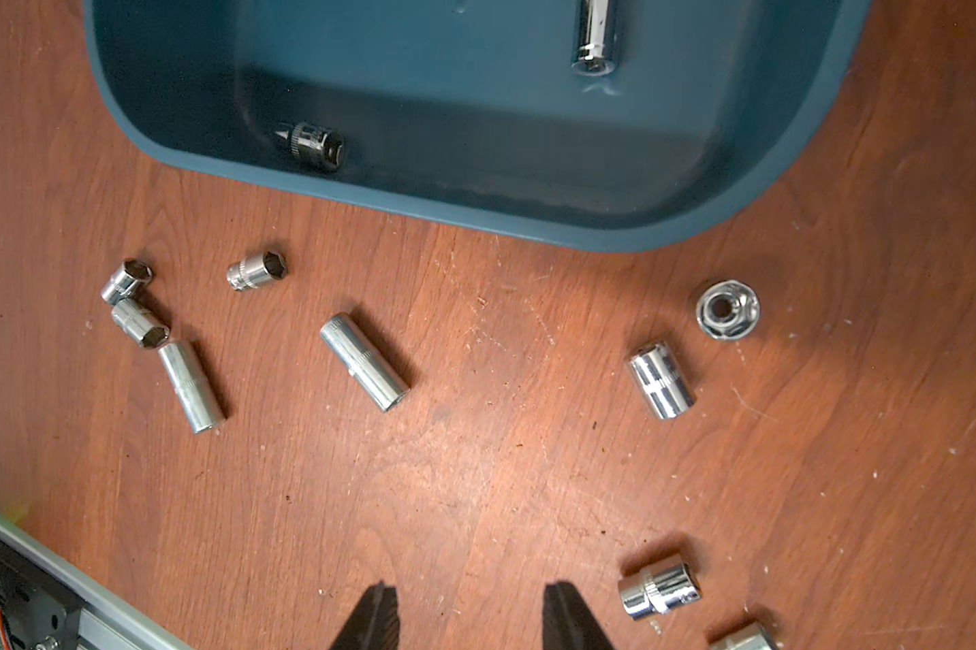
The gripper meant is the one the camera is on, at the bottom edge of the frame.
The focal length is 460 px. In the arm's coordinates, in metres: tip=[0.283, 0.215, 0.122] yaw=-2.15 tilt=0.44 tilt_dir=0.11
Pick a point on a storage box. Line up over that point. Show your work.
Storage box: at (547, 228)
Going straight down, the gripper lands at: (554, 444)
Offset right in the picture ≈ 0.005 m
Offset up in the picture ≈ 0.078 m
Picture right, in the arm's axes = (cos(yaw), sin(yaw)) = (cos(-2.15), sin(-2.15)) = (-0.547, -0.837)
Picture up, in the arm's axes = (-sin(yaw), cos(yaw)) = (0.837, -0.547)
Move = offset right · picture right + offset up · picture up = 0.005 · (-0.547, -0.837) + 0.078 · (0.837, -0.547) = (0.063, -0.047) m
Goal = tip + move = (0.283, 0.215) + (0.063, -0.047) = (0.346, 0.168) m
Distance to move = √(0.063² + (-0.047)²) = 0.079 m
Lined up to begin with (within 0.02 m)? 0.079 ≥ 0.02, so no
